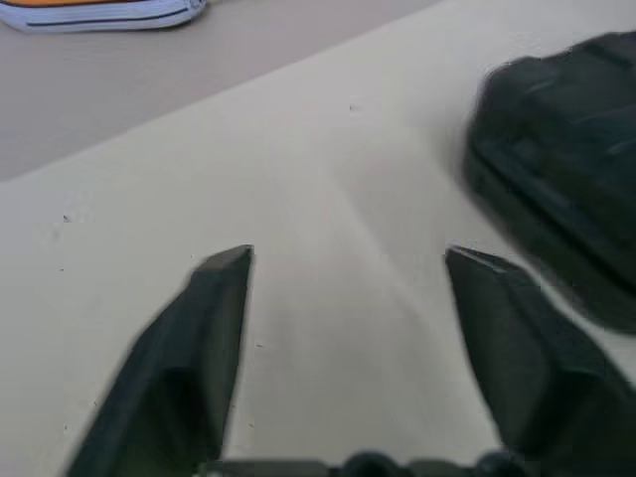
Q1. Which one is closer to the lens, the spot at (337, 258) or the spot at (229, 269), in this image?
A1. the spot at (229, 269)

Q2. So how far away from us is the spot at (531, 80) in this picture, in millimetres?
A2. roughly 171mm

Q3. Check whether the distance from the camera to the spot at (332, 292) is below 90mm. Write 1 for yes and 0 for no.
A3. 0

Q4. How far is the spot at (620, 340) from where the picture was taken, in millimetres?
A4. roughly 154mm

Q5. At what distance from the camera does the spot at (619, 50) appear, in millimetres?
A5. roughly 175mm

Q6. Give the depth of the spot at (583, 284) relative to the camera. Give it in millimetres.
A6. roughly 159mm

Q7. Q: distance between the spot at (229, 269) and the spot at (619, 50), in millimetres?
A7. roughly 204mm

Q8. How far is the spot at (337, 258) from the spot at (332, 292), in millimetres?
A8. roughly 18mm

